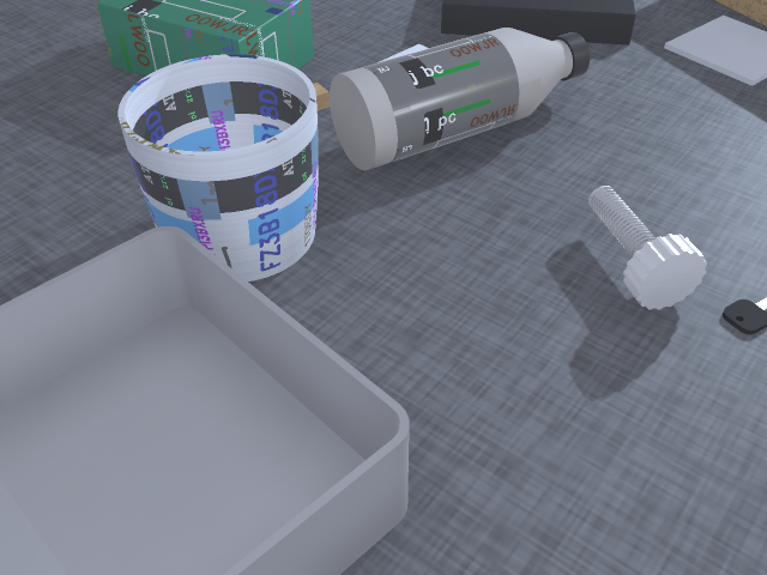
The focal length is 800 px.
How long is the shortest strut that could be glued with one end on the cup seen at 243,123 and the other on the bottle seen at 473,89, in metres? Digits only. 0.041
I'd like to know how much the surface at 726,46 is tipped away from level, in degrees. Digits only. 0
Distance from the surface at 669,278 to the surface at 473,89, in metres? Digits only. 0.171
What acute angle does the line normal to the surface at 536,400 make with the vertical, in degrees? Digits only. 0
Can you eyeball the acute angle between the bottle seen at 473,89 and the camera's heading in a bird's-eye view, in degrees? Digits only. 61
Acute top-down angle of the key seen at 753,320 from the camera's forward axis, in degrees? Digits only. 59
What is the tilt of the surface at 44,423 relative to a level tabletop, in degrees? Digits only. 0
